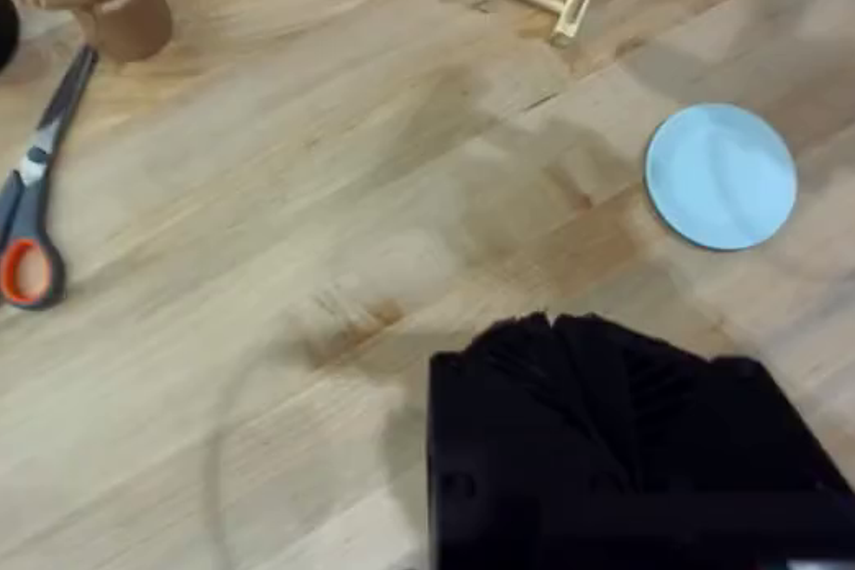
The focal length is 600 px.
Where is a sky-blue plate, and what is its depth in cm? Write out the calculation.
Location: (723, 174)
Endpoints: (644, 176), (796, 176)
Size in the image = 796 - 644 = 152 px
True size ~ 11.7 cm
Distance = focal length * true size / size in the image = 600 * 11.7 / 152 = 46.2 cm
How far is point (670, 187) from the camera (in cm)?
44.4
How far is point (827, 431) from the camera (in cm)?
42.3
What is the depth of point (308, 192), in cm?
43.6
